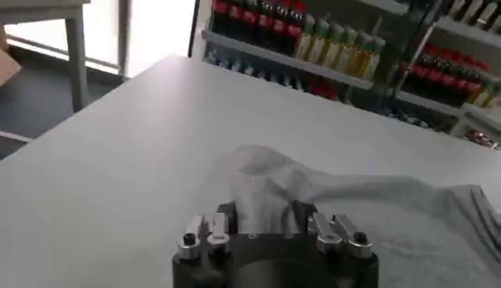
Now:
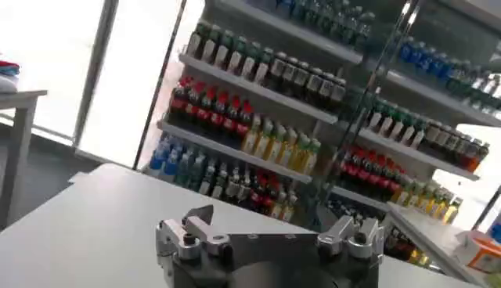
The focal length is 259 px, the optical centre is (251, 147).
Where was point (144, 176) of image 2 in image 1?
[212, 66]
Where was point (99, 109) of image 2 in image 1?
[136, 31]
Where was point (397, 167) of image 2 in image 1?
[477, 65]
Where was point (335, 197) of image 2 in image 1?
[397, 104]
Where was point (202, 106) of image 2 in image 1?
[248, 8]
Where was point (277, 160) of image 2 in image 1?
[334, 65]
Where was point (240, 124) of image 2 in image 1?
[292, 25]
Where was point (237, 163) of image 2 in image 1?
[288, 72]
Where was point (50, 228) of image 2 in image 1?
[142, 100]
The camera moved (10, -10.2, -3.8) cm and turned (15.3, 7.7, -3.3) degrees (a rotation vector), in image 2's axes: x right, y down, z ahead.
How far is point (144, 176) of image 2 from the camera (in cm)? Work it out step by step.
Match in image 1: (212, 66)
Lens distortion: small
With the camera's turn undone = (212, 66) rotated by (-15.3, -7.7, 3.3) degrees = (181, 133)
Shift in y = 133 - 176 = -43 px
Pixels from centre = 133 - 147 = -14 px
Depth = (focal length * move down - pixels from centre * move ahead) / shift = (259 * (-10.2) - (-14) * (-3.8)) / (-43) = (-2641.8 - 53.2) / (-43) = -2695 / (-43) = 62.7 cm
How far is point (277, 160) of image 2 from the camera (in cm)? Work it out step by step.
Match in image 1: (334, 65)
Lens distortion: small
With the camera's turn undone = (334, 65) rotated by (-15.3, -7.7, 3.3) degrees = (296, 142)
Shift in x = 296 - 277 = 19 px
Pixels from centre = 296 - 251 = 45 px
Depth = (focal length * move right - pixels from centre * move ahead) / shift = (259 * 10 - 45 * (-3.8)) / 19 = (2590 - (-171)) / 19 = 2761 / 19 = 145.3 cm
